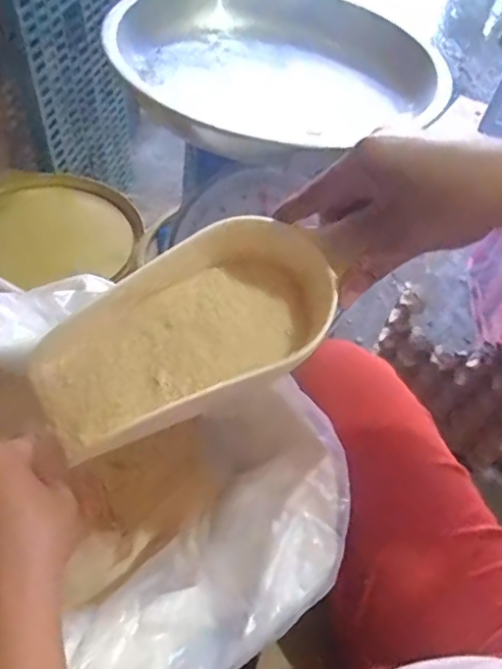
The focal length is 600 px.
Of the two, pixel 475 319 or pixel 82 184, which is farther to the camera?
pixel 475 319

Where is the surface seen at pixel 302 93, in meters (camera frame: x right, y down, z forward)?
(0.052, -0.244, 0.609)

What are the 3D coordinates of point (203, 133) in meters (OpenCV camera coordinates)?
(-0.038, -0.161, 0.479)

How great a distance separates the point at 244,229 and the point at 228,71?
1.109 ft

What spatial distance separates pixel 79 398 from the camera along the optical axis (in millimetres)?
338

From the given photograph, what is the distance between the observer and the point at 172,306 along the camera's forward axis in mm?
350

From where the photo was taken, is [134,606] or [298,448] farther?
[298,448]

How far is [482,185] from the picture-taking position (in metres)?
0.294

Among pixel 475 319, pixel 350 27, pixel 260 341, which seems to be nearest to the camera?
pixel 260 341

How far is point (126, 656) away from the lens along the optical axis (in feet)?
1.128

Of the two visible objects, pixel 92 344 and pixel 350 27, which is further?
pixel 350 27

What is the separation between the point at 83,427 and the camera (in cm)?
33.4

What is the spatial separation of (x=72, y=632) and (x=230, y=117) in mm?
465

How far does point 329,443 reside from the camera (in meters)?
0.433

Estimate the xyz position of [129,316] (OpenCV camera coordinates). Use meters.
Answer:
(-0.071, -0.010, 0.350)

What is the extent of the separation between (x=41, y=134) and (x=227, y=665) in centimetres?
86.7

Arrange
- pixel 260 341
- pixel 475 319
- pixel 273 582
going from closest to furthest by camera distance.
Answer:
1. pixel 260 341
2. pixel 273 582
3. pixel 475 319

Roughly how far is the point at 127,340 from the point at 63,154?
809 mm

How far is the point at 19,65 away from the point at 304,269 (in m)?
0.750

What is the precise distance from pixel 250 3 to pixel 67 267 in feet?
1.730

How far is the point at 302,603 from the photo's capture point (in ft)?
1.280

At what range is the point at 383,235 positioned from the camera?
0.315 m

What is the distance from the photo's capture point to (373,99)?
0.601 metres
